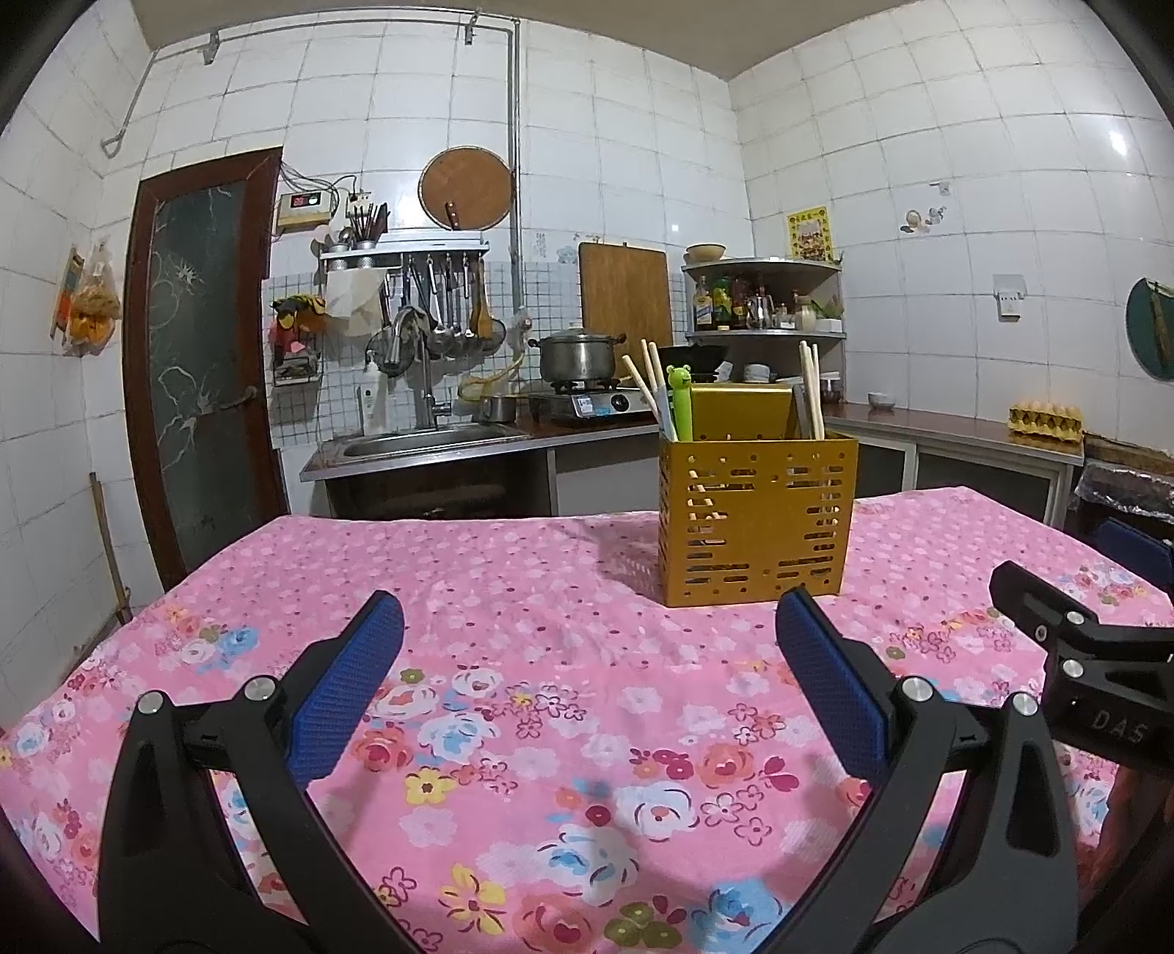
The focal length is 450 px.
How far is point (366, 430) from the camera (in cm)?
139.2
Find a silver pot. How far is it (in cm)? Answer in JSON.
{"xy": [569, 356], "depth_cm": 138.0}
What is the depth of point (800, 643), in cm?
9.1
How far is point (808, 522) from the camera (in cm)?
31.7
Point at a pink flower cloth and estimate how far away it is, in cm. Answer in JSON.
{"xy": [564, 740], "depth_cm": 20.6}
